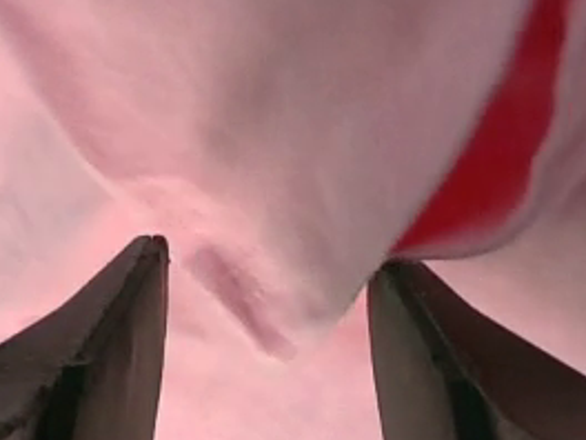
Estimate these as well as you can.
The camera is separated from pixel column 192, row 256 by 179 millimeters.
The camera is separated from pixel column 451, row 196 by 131 millimeters.
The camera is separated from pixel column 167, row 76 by 153 millimeters.
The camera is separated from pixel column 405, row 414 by 112 millimeters.
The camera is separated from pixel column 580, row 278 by 145 millimeters.
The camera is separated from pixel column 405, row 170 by 132 millimeters.
